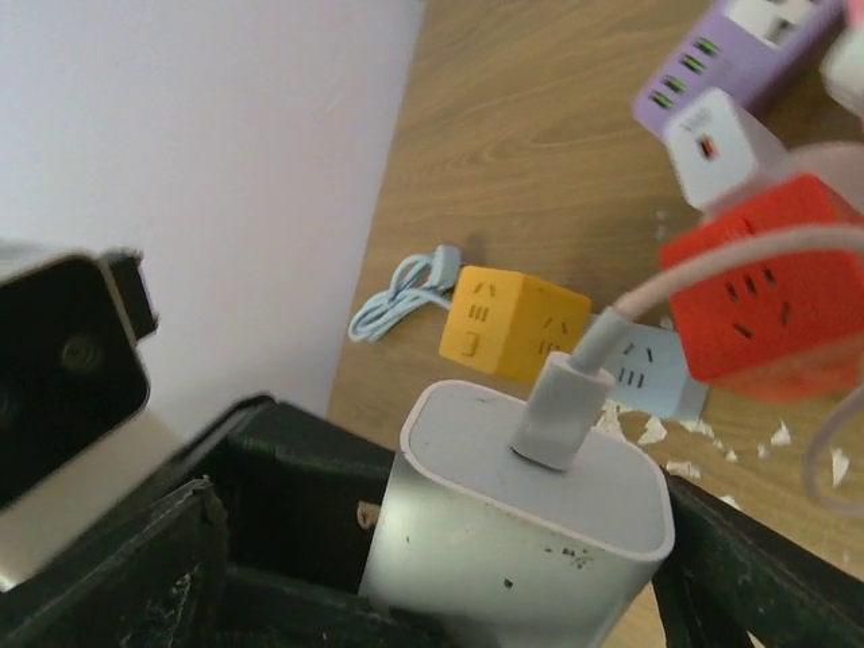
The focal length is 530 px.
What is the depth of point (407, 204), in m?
0.614
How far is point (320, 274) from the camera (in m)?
0.701
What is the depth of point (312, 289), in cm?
69.7
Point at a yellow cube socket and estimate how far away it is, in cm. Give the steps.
Position in the image: (508, 317)
Edges: (501, 375), (529, 275)
Span in pixels = √((529 - 501)² + (375 - 275)²) = 104 px
Actual span ≈ 5.6 cm
Depth = focal length · actual span / span in pixels = 530 · 5.6 / 104 = 28.5 cm
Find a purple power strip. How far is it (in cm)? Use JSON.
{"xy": [721, 54], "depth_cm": 26.6}
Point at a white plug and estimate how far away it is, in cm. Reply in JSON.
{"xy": [726, 158], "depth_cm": 20.8}
